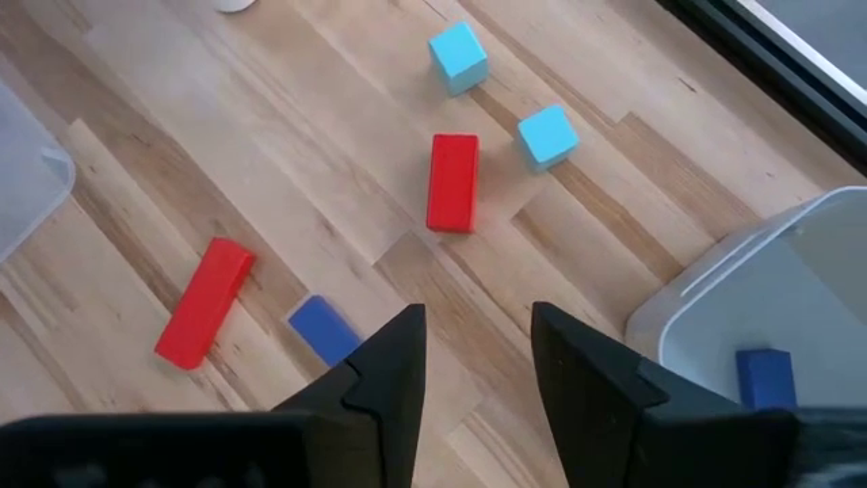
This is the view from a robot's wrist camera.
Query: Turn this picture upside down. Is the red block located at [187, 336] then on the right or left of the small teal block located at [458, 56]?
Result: right
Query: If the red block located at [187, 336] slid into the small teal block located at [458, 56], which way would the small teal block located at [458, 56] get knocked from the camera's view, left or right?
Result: right
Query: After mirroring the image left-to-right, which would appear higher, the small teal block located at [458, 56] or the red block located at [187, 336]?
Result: the small teal block
